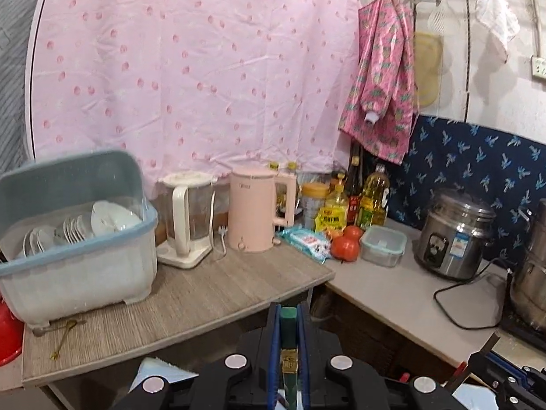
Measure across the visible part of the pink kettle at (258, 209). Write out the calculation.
Real size ~ 18.6 cm
Edges: (229, 208), (294, 211)
Apparent size = sqrt((294 - 229)**2 + (211 - 208)**2) = 65 px
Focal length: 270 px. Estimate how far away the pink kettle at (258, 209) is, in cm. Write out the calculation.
Depth = focal length * real size / apparent size = 270 * 18.6 / 65 = 77.3 cm
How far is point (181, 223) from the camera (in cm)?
62.0
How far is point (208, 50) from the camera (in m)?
0.61
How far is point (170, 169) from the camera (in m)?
0.69
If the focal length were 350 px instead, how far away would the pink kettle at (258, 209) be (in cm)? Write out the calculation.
Depth = focal length * real size / apparent size = 350 * 18.6 / 65 = 100.2 cm
